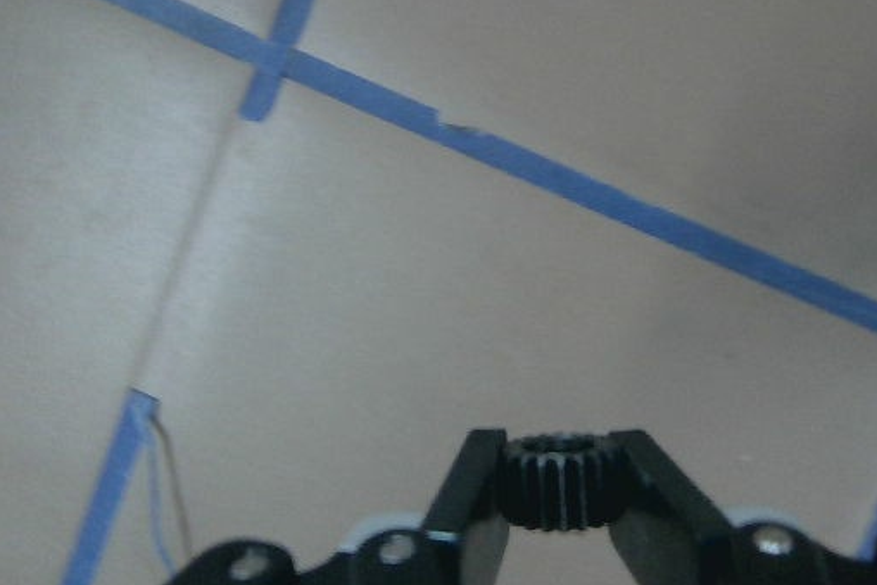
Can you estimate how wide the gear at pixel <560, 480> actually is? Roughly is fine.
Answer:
around 0.02m
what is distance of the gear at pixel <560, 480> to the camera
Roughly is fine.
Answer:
around 0.14m
